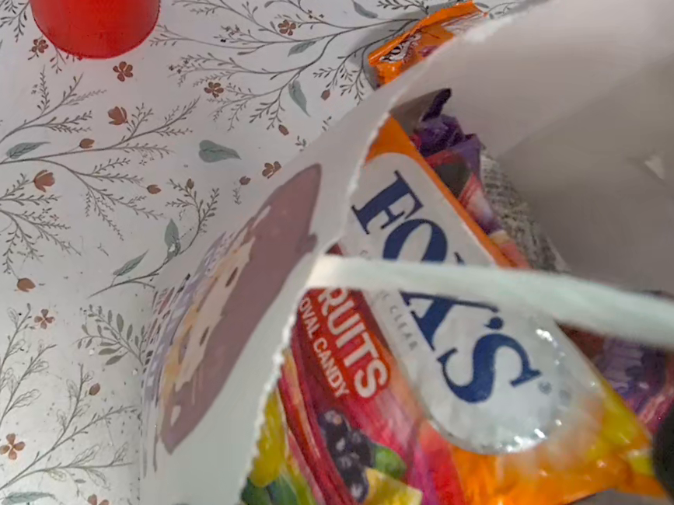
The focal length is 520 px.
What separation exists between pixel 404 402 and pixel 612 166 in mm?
121

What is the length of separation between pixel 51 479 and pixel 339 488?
0.225m

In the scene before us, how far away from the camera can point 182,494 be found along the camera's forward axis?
90mm

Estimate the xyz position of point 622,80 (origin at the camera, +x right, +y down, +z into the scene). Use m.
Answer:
(0.085, -0.051, 0.194)

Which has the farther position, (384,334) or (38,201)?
(38,201)

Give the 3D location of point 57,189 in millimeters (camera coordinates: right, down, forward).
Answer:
(-200, -42, 340)

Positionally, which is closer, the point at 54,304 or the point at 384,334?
the point at 384,334

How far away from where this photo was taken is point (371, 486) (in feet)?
0.488

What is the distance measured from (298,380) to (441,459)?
43 millimetres

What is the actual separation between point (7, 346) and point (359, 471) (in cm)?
26.0

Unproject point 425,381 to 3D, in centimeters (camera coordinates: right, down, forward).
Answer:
(2.1, 3.1, 14.9)

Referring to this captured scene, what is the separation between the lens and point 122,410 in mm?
311

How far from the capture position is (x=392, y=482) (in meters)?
0.147

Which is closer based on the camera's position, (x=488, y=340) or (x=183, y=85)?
(x=488, y=340)

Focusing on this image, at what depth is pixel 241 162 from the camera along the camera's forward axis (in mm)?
396

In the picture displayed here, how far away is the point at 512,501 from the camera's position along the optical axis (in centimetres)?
13.7

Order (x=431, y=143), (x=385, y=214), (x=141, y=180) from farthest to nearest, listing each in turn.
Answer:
1. (x=141, y=180)
2. (x=431, y=143)
3. (x=385, y=214)

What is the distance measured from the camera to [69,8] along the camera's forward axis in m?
0.336

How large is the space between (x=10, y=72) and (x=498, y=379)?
1.282 feet

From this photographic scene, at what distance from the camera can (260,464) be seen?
168 millimetres

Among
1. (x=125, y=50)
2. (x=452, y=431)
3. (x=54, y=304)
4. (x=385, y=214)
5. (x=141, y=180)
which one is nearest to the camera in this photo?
(x=452, y=431)

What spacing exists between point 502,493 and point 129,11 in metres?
0.368

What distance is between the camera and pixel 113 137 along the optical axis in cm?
36.7
